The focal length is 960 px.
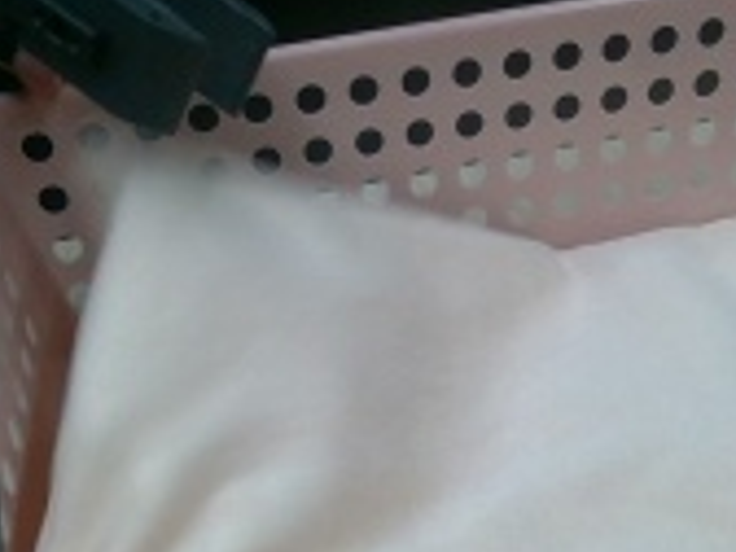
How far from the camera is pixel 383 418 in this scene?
9.96 inches

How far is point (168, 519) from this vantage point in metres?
0.23

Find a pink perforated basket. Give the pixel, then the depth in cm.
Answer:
(576,120), 28.9 cm

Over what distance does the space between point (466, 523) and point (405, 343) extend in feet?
0.20

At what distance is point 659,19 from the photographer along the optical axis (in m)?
0.28

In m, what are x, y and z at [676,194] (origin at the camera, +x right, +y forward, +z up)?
(0.099, 0.308, 0.026)

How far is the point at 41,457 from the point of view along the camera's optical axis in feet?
0.79

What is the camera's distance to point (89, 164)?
26.4 centimetres

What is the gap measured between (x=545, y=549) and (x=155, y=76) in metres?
0.13

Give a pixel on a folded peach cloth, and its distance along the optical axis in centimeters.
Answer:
(488, 427), 24.9 centimeters

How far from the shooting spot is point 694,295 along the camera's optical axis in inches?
10.98

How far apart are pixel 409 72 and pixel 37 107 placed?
10.3 cm

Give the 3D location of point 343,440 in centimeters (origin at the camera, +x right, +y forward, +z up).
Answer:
(-0.6, 24.7, -4.3)

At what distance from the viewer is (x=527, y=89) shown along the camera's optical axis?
0.28 meters

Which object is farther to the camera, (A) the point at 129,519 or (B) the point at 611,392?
(B) the point at 611,392

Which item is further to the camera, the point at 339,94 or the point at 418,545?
the point at 339,94

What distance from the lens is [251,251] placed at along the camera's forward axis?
26.6cm

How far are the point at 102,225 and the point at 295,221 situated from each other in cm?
5.5

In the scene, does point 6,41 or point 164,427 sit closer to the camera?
point 6,41
